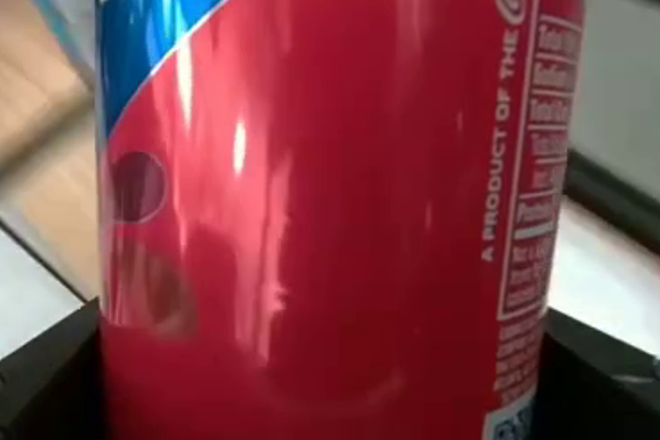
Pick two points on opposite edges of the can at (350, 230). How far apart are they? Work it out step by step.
Real size: about 6.0 cm
Edge pixels: (101, 230), (557, 230)
Apparent size = 557 - 101 = 456 px
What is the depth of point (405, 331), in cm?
6.6
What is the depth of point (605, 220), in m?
0.319
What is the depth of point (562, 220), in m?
0.326
